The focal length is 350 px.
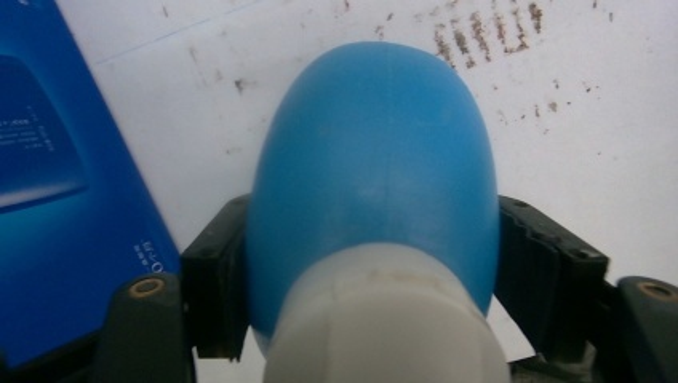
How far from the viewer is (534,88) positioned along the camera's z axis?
214mm

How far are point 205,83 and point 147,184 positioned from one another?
78 millimetres

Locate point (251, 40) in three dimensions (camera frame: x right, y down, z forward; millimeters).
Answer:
(-52, -90, 206)

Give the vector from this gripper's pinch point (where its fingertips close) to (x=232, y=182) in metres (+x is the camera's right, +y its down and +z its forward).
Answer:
(-0.080, -0.014, 0.117)

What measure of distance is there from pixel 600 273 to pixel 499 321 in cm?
21.5

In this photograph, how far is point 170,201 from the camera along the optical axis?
0.234 meters

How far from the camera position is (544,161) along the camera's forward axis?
227 mm

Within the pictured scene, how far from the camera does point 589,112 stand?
218 mm

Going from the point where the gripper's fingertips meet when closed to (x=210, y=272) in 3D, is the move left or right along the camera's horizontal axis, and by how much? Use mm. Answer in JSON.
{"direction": "left", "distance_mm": 36}

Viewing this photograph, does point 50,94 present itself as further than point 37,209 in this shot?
Yes

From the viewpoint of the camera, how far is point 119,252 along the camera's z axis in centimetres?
18.9

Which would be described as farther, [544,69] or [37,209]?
[544,69]

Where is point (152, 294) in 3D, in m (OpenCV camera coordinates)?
(-0.035, 0.019, 0.065)

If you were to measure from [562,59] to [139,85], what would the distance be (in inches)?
10.20

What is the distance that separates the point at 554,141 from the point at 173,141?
0.805 ft

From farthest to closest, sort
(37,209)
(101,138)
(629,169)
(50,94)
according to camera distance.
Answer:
(629,169), (101,138), (50,94), (37,209)

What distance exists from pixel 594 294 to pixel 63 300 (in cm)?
19.1

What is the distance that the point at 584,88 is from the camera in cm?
21.4

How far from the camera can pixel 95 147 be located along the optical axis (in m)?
0.193

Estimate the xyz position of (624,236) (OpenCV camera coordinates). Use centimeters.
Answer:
(20.0, 3.2, 24.1)

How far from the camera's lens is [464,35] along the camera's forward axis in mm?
205

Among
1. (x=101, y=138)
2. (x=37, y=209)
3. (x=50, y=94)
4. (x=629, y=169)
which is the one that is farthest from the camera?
(x=629, y=169)

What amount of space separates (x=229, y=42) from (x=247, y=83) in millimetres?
26

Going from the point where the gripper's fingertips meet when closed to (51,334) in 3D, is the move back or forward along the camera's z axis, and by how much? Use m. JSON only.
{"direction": "forward", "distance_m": 0.027}

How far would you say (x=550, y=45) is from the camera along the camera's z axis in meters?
0.207

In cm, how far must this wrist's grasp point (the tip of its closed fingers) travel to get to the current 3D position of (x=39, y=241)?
14.2
